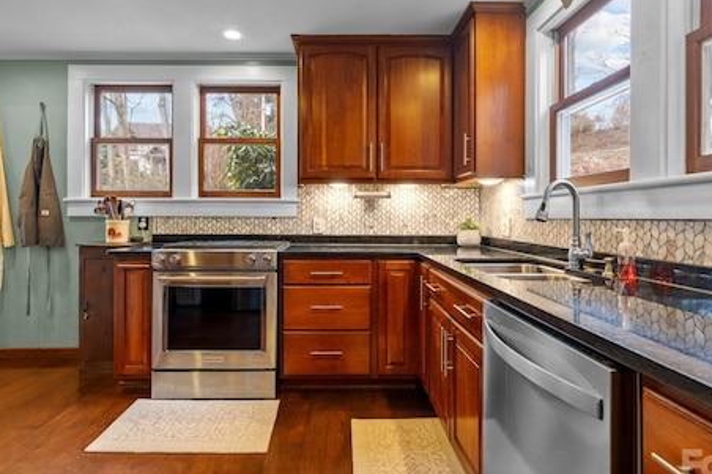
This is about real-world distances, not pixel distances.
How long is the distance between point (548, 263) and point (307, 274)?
141 centimetres

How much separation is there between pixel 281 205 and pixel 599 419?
2.90 m

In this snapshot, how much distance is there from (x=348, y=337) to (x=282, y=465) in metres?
0.95

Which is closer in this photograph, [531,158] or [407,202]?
[531,158]

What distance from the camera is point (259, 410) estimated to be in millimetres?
2763

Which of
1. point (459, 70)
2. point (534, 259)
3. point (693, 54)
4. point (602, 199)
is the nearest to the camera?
point (693, 54)

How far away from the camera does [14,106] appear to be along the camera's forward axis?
347cm

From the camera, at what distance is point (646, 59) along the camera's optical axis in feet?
5.64

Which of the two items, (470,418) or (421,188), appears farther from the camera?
(421,188)

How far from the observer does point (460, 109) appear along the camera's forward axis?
306cm

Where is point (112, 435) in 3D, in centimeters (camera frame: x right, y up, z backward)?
(-126, -102, -241)

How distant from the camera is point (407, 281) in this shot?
2.96 metres

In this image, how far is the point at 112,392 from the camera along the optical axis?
2.99 m

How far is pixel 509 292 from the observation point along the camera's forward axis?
1434 mm

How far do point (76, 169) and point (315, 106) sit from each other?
77.4 inches

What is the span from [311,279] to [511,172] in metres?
1.40

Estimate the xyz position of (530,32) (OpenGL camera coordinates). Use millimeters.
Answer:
(1021, 1209, -2668)

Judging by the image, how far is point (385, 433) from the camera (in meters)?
2.46

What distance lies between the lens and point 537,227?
268cm

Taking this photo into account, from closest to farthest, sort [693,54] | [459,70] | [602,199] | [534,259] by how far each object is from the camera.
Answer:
[693,54] < [602,199] < [534,259] < [459,70]

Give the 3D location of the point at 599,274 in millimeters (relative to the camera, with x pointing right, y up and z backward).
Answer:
(970, -145, -1892)

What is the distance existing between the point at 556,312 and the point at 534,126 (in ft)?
5.96
